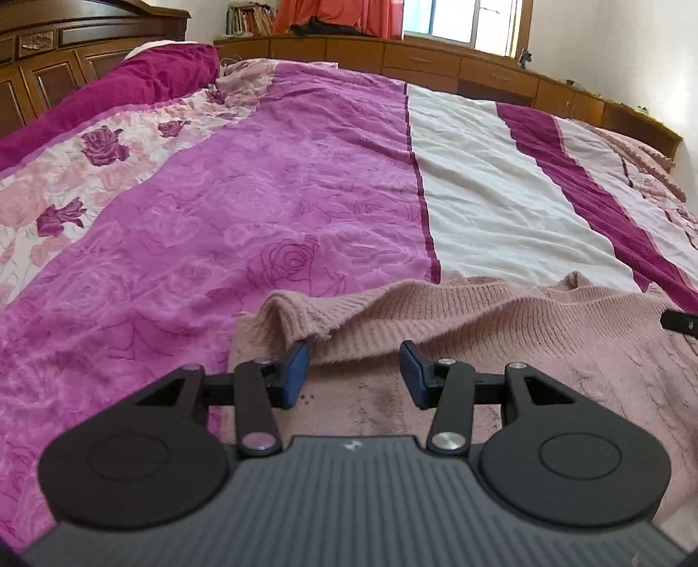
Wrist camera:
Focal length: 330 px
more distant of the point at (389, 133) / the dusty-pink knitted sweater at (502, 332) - The point at (389, 133)
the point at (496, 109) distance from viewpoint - 85 centimeters
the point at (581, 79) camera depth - 202 centimeters
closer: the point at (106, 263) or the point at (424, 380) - The point at (424, 380)
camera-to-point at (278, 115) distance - 72 centimeters
